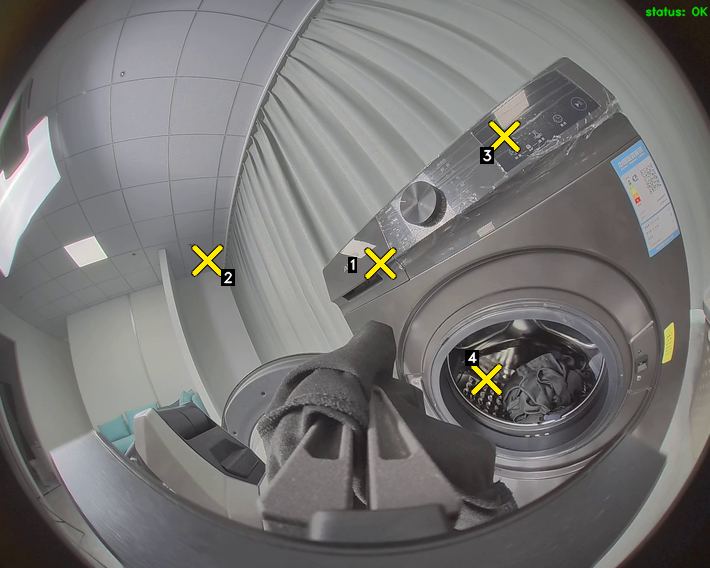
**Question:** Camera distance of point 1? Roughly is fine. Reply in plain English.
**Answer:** Along the camera's viewing axis, point 1 is 32cm out.

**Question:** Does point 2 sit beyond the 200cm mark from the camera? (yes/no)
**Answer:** Yes.

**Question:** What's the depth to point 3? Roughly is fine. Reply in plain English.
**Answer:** From where the picture was taken, point 3 is about 15cm away.

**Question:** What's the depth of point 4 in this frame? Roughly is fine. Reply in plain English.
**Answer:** From the look of it, point 4 is 49cm from the camera.

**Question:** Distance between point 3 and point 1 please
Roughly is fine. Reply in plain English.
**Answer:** The estimated distance from point 1 to point 3 is 25cm.

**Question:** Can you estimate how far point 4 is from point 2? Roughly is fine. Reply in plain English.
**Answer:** Point 4 lies at a distance from point 2 of about 446cm.

